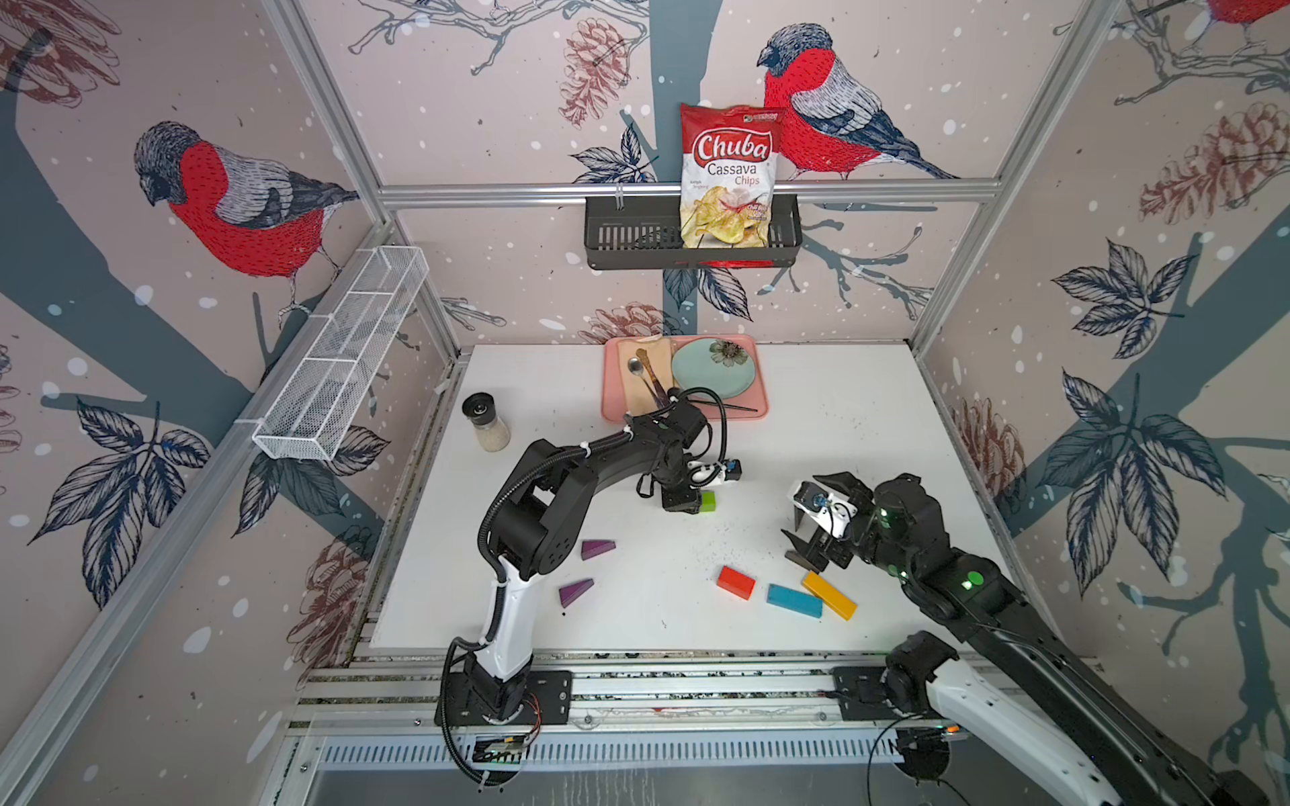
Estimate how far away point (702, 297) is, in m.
1.18
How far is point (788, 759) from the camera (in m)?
0.70
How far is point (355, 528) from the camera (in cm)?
89.6
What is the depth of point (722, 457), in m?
0.85
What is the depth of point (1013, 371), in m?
0.94
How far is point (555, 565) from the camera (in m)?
0.56
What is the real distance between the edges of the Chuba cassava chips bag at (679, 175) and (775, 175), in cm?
16.9
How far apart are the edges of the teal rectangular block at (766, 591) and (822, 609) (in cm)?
9.5
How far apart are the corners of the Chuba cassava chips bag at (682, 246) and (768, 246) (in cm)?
15.7
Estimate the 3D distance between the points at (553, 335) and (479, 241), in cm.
29.2
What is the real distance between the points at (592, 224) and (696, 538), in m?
0.63
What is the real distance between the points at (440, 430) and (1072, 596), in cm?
125.1
